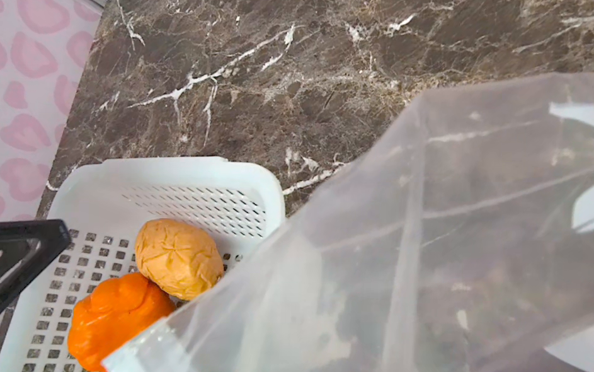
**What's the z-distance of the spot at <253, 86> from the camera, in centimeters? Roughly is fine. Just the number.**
47

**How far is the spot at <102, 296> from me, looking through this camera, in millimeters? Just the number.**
379

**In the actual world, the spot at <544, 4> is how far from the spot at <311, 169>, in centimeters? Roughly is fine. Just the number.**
23

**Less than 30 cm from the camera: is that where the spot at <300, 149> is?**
no

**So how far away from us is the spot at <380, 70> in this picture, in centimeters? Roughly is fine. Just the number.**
37

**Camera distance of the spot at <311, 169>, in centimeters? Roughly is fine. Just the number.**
39

